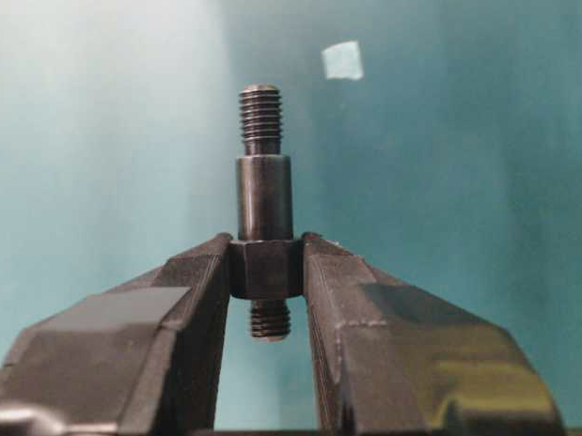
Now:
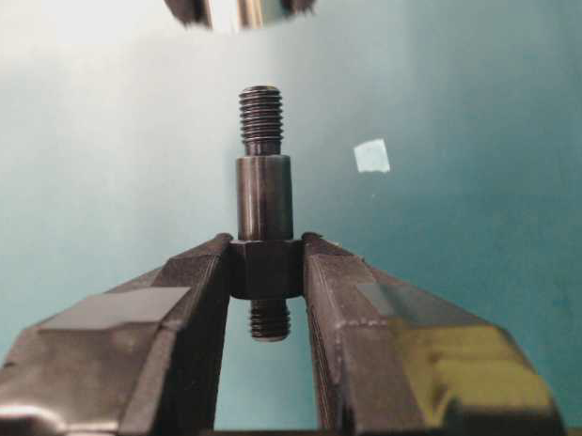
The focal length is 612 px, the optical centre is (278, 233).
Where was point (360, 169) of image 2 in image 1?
[329, 75]
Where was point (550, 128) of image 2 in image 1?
[541, 40]
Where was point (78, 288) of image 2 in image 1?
[17, 202]
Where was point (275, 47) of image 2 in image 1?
out of view
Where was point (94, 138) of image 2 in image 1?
[28, 27]
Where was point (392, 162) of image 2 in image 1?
[366, 71]
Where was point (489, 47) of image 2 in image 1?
out of view
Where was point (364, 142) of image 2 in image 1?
[334, 44]
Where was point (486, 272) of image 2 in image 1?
[459, 199]
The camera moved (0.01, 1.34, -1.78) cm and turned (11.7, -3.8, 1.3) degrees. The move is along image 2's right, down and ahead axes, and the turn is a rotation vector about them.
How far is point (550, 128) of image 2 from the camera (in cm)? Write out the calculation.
In image 1: (541, 40)
Lens distortion: small
Corrected for the turn = (541, 40) rotated by (-11.7, 3.8, -1.3) degrees = (575, 161)
Parallax in y = 161 - 128 = 33 px
Pixels from centre = 161 - 233 = -72 px
Depth = (focal length * move down - pixels from centre * move ahead) / parallax = (612 * 1.34 - (-72) * (-1.78)) / 33 = (820.08 - 128.16) / 33 = 691.92 / 33 = 21.0 cm
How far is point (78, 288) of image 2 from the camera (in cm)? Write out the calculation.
In image 1: (17, 202)
Lens distortion: small
Corrected for the turn = (17, 202) rotated by (-11.7, 3.8, -1.3) degrees = (62, 332)
Parallax in y = 332 - 288 = 44 px
Pixels from centre = 332 - 233 = 99 px
Depth = (focal length * move down - pixels from centre * move ahead) / parallax = (612 * 1.34 - 99 * (-1.78)) / 44 = (820.08 - (-176.22)) / 44 = 996.3 / 44 = 22.6 cm
